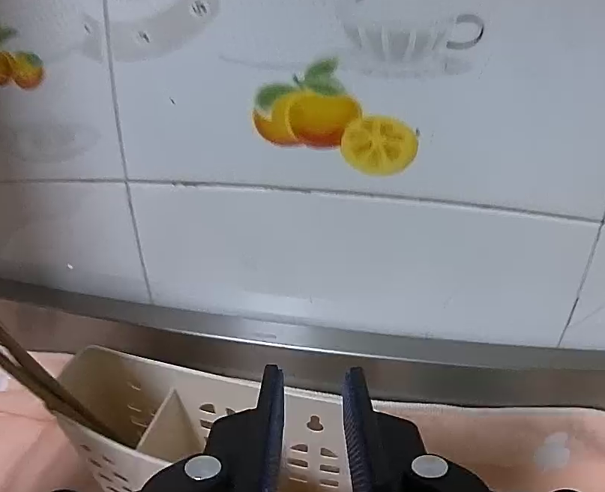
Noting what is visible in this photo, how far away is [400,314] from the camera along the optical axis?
0.325 metres

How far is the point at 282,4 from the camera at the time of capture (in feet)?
0.769

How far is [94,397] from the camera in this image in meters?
0.282

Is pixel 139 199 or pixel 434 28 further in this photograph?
pixel 139 199

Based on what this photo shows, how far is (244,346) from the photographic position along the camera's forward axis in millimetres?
334

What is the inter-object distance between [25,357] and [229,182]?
0.548ft

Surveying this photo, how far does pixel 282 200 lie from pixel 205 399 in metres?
0.136

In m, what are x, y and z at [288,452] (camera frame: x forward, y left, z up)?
(0.275, 0.009, -0.132)

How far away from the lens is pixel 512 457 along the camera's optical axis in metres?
0.326

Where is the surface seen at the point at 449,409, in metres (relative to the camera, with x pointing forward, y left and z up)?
(0.319, -0.110, -0.121)

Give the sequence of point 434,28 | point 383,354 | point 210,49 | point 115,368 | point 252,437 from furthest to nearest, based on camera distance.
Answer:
point 383,354 > point 115,368 > point 210,49 > point 434,28 > point 252,437

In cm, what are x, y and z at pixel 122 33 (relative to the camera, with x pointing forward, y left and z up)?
(25.7, 11.5, 13.6)

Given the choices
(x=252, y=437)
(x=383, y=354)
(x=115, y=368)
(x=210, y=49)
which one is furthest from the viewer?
(x=383, y=354)

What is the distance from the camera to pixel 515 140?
0.810 feet

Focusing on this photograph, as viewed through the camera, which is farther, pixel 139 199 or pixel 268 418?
pixel 139 199

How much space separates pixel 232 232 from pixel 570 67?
0.794 feet

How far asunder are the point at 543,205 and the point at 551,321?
95mm

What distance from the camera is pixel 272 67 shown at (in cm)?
25.5

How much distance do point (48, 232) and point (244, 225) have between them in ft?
0.600

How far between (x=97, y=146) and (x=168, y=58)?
0.287 ft

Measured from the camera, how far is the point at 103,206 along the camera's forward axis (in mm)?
328

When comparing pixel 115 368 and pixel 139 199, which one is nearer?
pixel 115 368

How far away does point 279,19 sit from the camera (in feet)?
0.786
